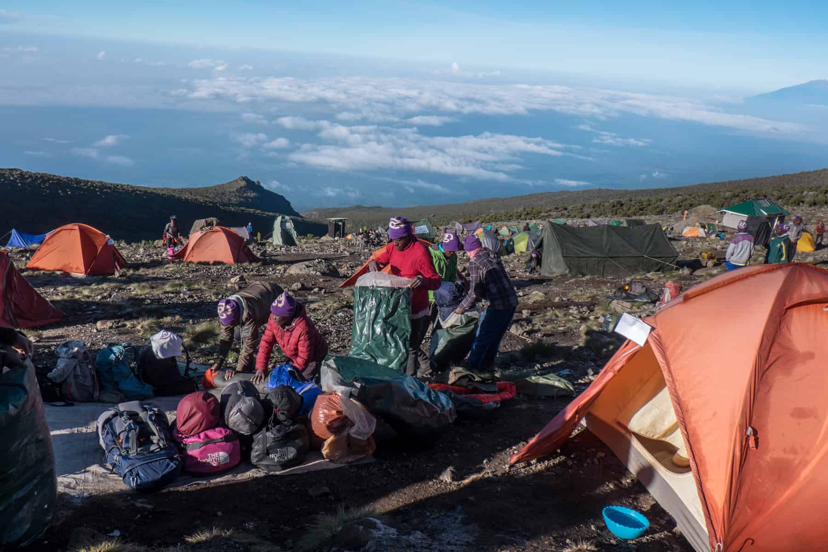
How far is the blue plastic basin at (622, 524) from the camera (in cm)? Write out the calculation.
Endpoints: (602, 513), (649, 527)
Physical span ≈ 33.8 cm
Span in pixels = √((649 − 602)² + (527 − 513)²) = 49 px
Focal length ≈ 630 px
Depth = focal length × physical span / span in pixels = 630 × 33.8 / 49 = 434.6 cm
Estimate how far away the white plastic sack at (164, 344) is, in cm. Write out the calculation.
Endpoints: (150, 344), (182, 344)
Physical span ≈ 30.4 cm
Span in pixels = 182 − 150 = 32 px
Depth = focal length × physical span / span in pixels = 630 × 30.4 / 32 = 598.5 cm
